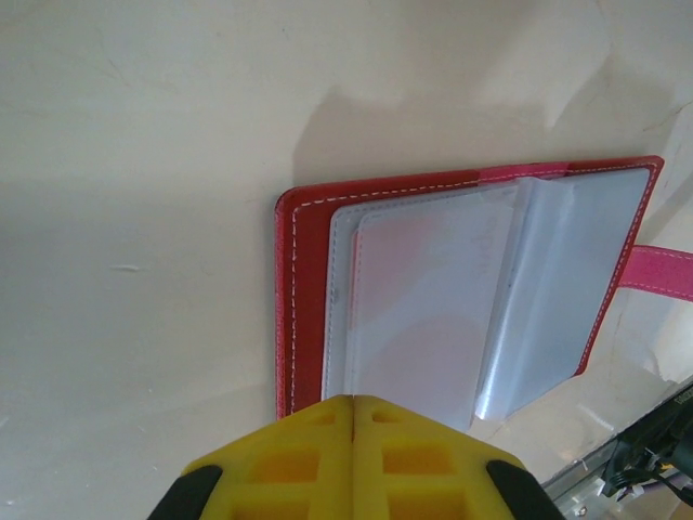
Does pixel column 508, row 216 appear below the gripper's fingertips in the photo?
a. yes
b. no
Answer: b
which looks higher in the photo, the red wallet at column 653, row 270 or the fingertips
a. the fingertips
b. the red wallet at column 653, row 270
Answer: b
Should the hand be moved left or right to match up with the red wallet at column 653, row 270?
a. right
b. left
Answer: a
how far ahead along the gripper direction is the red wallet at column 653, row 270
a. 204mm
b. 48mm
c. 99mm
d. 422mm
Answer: c
